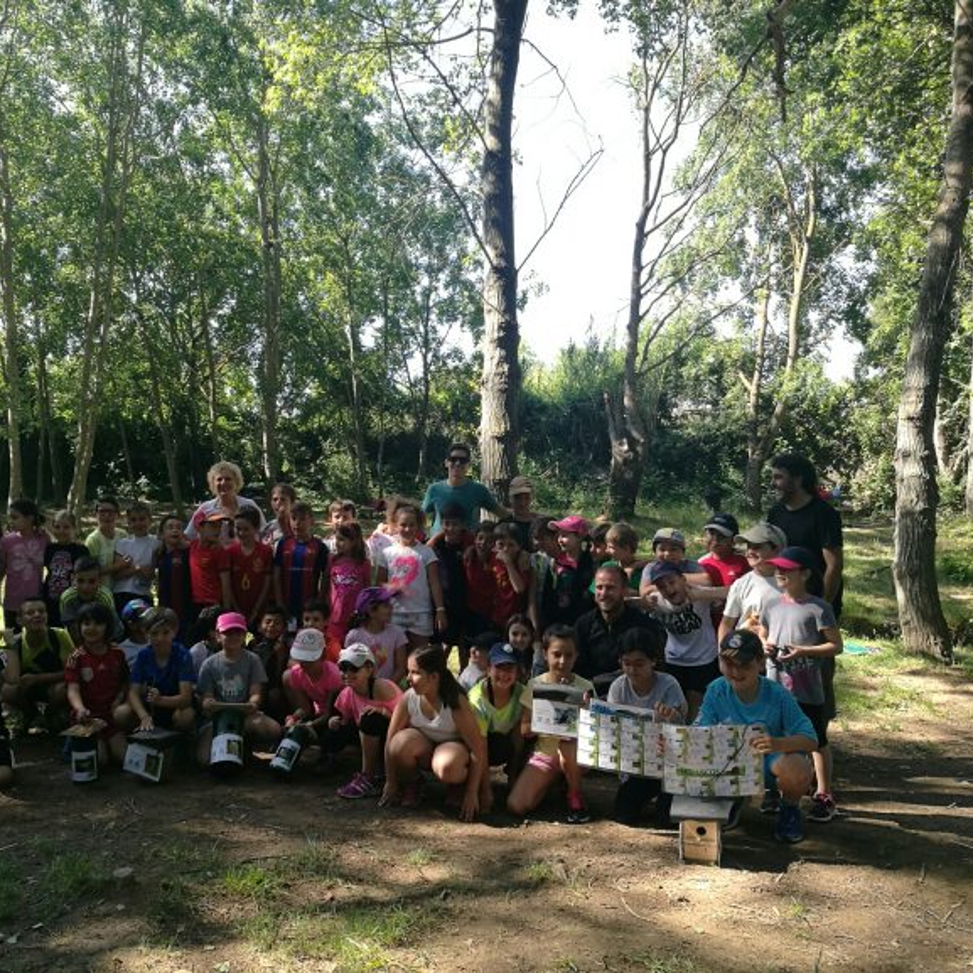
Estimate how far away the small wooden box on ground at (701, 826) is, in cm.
384.8
